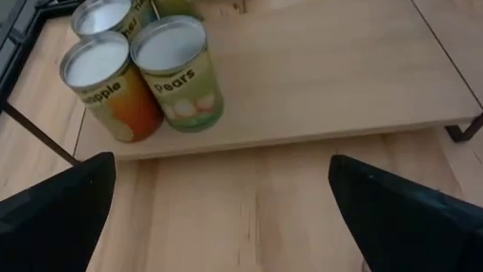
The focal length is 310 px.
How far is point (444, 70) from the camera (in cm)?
29.7
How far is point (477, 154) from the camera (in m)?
0.291
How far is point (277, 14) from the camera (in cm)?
39.7
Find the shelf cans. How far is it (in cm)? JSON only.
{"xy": [145, 67], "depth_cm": 25.7}
